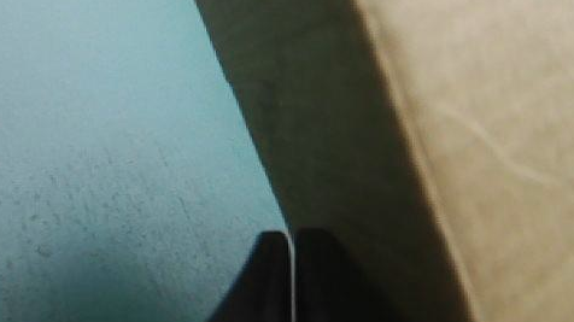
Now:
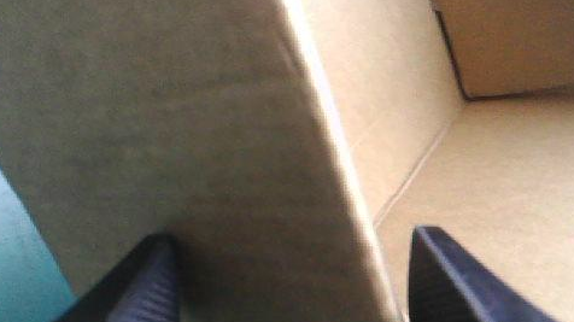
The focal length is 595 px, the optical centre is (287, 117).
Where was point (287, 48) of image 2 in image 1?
moved
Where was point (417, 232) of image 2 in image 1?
on the gripper
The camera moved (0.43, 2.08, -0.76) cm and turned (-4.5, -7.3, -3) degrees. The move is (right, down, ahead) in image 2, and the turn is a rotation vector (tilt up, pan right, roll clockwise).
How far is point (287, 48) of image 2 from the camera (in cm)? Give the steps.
Match in image 1: it moved, so can't triangulate
Depth by eye: about 8.3 cm
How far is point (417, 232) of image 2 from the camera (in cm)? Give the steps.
Match in image 1: it moves with the camera, so can't triangulate
Depth by eye: about 11.4 cm
